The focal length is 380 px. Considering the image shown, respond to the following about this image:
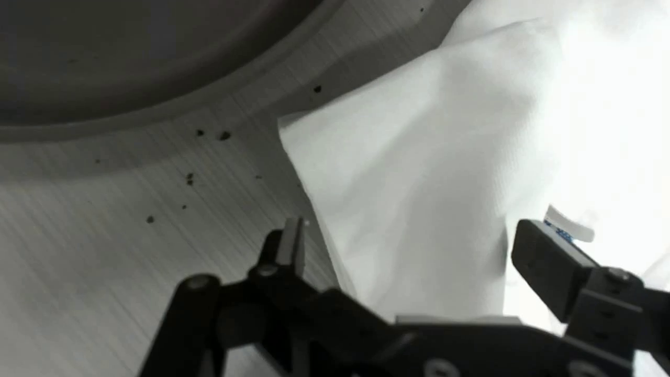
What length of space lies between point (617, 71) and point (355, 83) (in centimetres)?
15.1

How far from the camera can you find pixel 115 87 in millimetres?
201

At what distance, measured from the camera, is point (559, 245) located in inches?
5.28

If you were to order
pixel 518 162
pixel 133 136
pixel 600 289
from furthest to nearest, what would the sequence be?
pixel 133 136
pixel 518 162
pixel 600 289

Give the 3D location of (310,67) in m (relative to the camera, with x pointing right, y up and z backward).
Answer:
(-0.015, 0.069, -0.216)

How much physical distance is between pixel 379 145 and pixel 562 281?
0.10 m

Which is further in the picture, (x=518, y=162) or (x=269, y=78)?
(x=269, y=78)

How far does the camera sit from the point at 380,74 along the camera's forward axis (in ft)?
0.72

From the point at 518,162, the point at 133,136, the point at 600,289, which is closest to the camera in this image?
the point at 600,289

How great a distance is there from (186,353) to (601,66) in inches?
9.91

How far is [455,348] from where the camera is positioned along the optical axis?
0.09 m

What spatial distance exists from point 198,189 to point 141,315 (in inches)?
2.77

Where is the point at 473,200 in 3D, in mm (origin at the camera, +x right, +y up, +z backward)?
(63, -5, -176)

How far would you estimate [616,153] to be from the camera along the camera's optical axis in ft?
0.72

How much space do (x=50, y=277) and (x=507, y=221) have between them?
0.23 metres

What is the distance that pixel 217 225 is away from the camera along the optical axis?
0.670ft

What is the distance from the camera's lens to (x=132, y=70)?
0.20 meters

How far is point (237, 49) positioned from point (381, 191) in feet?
0.36

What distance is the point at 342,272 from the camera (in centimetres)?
20.0

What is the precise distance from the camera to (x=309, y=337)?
9.4cm

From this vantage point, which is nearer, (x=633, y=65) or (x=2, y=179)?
(x=2, y=179)

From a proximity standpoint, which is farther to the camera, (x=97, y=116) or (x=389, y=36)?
(x=389, y=36)

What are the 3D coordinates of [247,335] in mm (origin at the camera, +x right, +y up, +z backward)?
(-27, -44, -115)
